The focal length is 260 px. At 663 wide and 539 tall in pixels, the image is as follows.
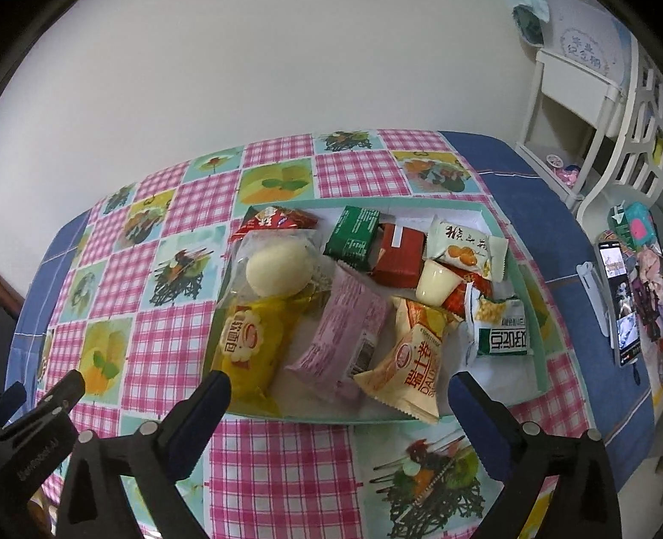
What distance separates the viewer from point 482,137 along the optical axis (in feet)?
1.539

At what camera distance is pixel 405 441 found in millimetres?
166

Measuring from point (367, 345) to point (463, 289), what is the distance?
10.3cm

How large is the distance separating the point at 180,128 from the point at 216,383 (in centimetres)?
51.6

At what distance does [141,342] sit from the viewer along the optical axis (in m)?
0.238

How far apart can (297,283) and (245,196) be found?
0.213 m

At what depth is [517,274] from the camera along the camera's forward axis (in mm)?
220

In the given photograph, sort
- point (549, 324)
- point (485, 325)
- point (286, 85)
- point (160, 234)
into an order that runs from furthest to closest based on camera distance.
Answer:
point (286, 85) → point (160, 234) → point (549, 324) → point (485, 325)

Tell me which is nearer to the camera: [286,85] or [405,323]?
[405,323]

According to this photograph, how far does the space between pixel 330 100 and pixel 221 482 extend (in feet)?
1.848

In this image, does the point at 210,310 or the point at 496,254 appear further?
the point at 210,310

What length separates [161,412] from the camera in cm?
19.0

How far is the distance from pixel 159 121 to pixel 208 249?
334 mm

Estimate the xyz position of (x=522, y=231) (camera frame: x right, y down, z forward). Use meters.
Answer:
(0.263, -0.059, 0.292)

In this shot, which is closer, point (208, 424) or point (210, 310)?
point (208, 424)

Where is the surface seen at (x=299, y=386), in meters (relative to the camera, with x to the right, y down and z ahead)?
(-0.027, 0.096, 0.201)

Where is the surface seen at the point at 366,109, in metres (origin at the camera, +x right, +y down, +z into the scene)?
(0.064, -0.310, 0.434)

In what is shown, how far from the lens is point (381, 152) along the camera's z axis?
0.403 m

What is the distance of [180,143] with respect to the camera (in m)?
0.423

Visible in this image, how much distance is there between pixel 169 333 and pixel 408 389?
24.6 cm

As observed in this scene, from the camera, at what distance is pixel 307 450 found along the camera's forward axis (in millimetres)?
169

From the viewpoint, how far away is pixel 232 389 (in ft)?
0.536

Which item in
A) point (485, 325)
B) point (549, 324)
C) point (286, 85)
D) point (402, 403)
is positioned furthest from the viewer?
point (286, 85)
